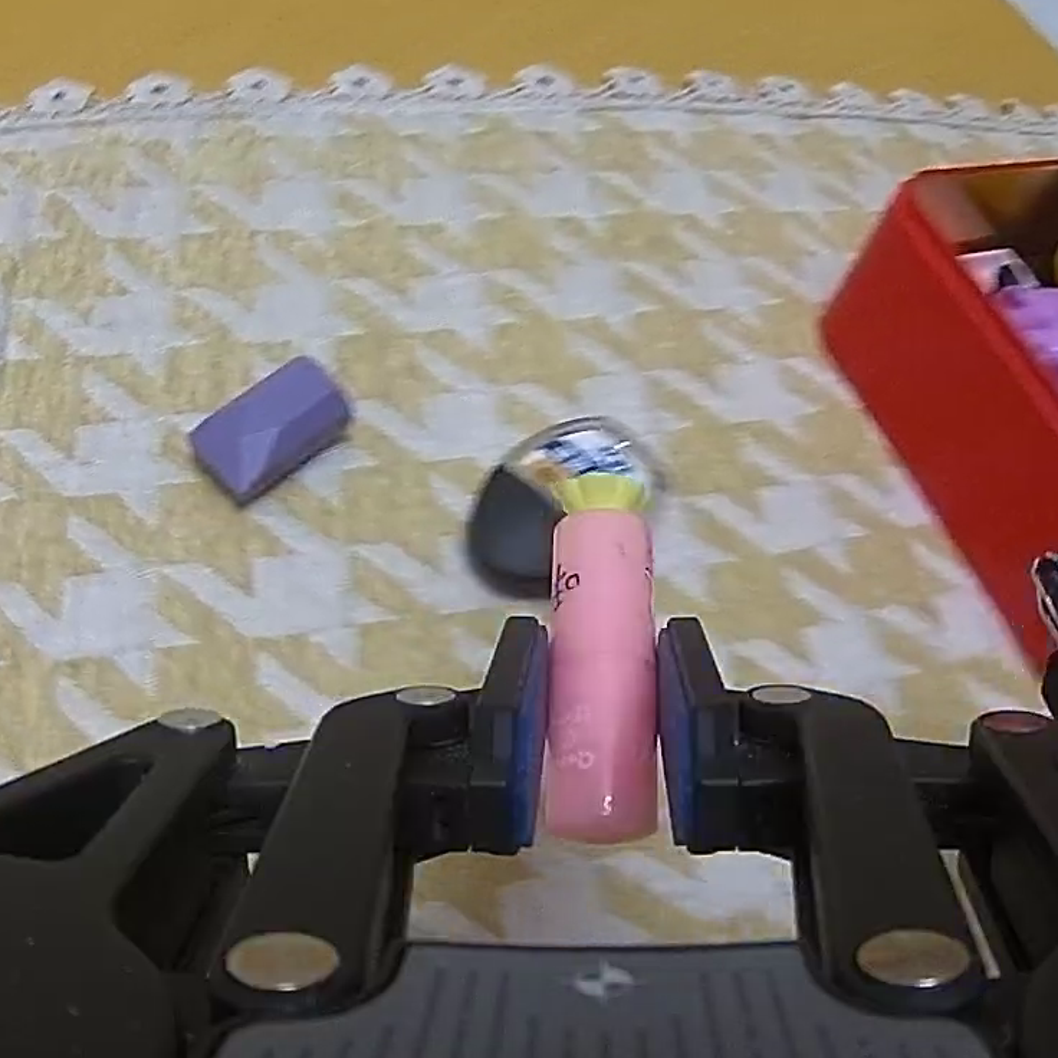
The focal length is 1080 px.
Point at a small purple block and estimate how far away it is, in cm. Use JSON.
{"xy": [293, 411], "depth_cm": 25.3}
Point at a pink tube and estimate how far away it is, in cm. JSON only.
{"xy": [605, 626], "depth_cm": 14.8}
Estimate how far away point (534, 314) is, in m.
0.316
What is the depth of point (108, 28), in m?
0.348
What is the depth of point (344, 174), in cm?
33.2
